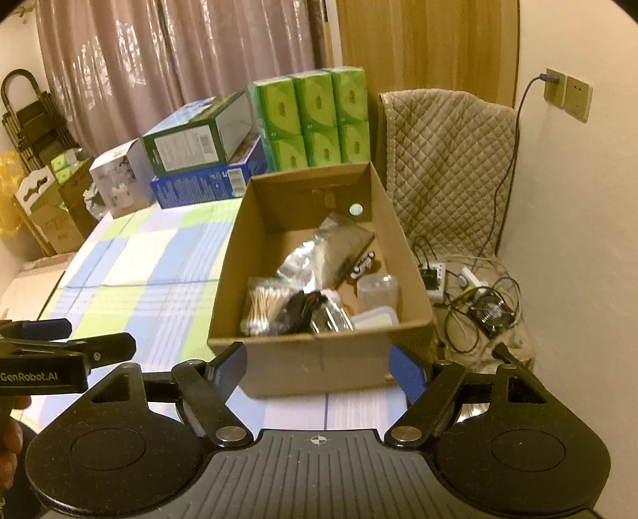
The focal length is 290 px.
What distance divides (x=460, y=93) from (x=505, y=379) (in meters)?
0.806

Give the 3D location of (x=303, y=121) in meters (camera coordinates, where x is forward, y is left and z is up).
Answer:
(0.590, 0.032, 0.340)

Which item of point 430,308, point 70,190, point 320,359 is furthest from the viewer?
point 70,190

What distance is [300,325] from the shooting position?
0.357 meters

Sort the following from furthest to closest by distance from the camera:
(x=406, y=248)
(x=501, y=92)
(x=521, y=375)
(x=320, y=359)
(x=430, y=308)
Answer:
(x=501, y=92) > (x=406, y=248) > (x=320, y=359) > (x=430, y=308) > (x=521, y=375)

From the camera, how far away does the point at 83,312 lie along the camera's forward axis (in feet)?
1.618

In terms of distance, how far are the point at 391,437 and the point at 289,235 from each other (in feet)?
1.738

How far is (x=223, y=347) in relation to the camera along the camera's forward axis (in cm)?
26.2

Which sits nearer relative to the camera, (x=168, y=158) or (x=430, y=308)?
(x=430, y=308)

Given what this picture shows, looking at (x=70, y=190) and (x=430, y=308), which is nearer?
(x=430, y=308)

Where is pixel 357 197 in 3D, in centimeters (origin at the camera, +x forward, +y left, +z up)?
(52.9, -7.3, 14.6)

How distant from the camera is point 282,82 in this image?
0.518 meters

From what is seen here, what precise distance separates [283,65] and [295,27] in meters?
0.224

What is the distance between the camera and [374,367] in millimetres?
298

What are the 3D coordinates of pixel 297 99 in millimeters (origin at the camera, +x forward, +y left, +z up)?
(555, 43, 377)

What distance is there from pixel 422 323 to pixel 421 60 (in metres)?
0.703

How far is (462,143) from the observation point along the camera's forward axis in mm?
684

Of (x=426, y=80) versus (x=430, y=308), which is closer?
(x=430, y=308)

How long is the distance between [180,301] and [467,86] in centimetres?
86.7

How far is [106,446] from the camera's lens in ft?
0.143

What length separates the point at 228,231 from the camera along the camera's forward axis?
61.2 centimetres

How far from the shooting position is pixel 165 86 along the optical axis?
1269 mm

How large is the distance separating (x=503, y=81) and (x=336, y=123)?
0.517 metres
